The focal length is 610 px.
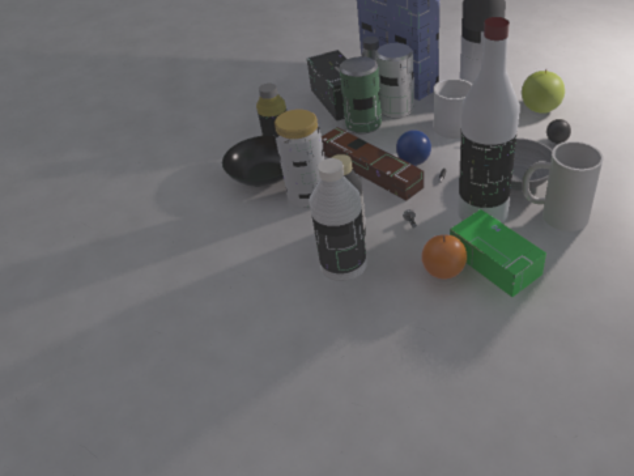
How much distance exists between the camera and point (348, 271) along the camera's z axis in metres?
0.816

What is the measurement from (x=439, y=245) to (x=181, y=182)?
472 mm

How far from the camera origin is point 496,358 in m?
0.704

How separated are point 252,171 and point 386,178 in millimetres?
231

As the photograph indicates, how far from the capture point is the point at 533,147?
3.104 ft

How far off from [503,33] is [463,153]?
0.178 metres

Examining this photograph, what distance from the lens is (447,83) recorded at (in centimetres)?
104.2

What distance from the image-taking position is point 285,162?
0.897 meters

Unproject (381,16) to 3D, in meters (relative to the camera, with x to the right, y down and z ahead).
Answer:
(0.118, -0.411, 1.103)

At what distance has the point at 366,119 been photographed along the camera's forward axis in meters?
1.059

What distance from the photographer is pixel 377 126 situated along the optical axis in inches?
42.46

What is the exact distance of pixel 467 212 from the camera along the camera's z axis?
864 millimetres

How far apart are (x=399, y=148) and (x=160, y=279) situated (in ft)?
1.346

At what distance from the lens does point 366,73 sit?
1001mm

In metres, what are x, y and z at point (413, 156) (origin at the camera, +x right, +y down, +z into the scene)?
(0.155, -0.132, 0.960)

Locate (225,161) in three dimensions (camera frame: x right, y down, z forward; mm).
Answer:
(-146, -125, 1013)
